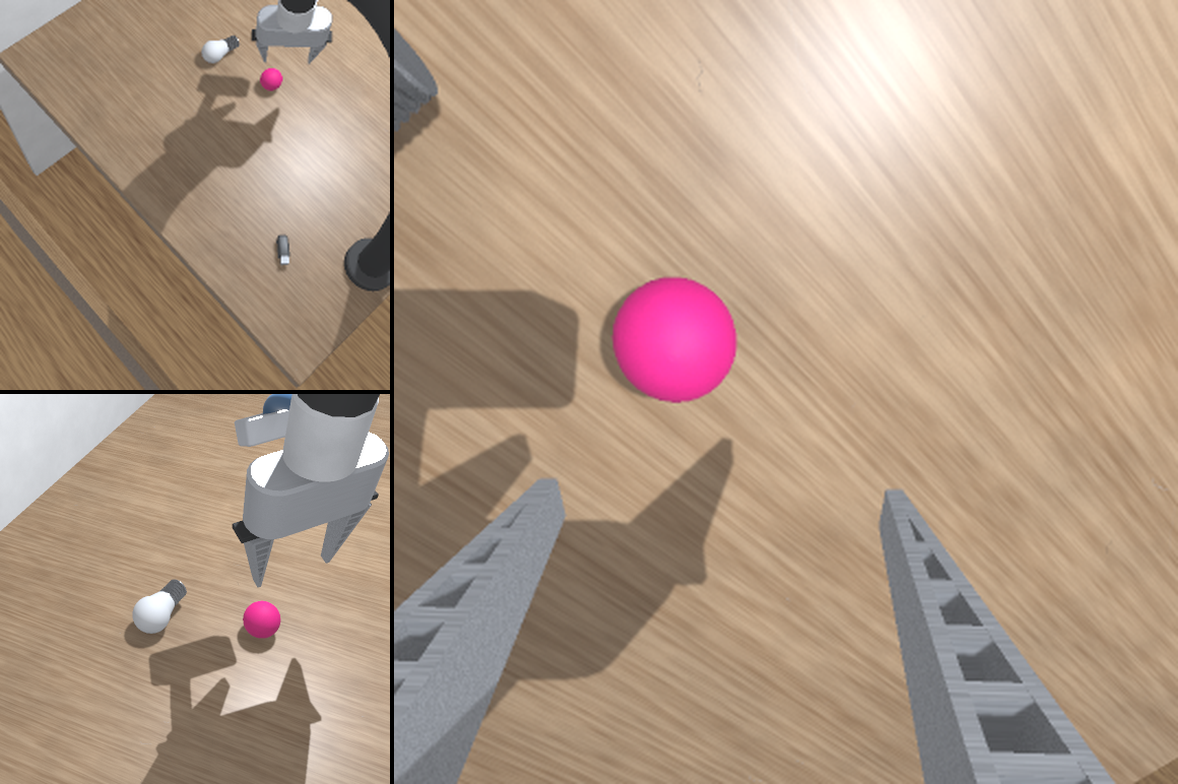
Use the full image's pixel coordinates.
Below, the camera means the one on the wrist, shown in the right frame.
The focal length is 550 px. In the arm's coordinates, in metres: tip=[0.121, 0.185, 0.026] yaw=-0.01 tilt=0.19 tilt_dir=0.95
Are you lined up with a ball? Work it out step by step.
Ball: pixel (675, 339)
Spot straight below the gripper: (716, 386)
Offset right in the picture ≈ -0.013 m
Offset up in the picture ≈ 0.021 m
Picture right, in the arm's axes = (cos(yaw), sin(yaw)) = (cos(-0.01), sin(-0.01)) = (1.000, -0.010)
Picture up, in the arm's axes = (-sin(yaw), cos(yaw)) = (0.010, 1.000)
Move = offset right · picture right + offset up · picture up = -0.013 · (1.000, -0.010) + 0.021 · (0.010, 1.000) = (-0.013, 0.021) m
Goal = tip + move = (0.121, 0.185) + (-0.013, 0.021) = (0.108, 0.206) m
Distance to move = √((-0.013)² + 0.021²) = 0.025 m
Lined up (within 0.02 m)? 0.025 ≥ 0.02, so no
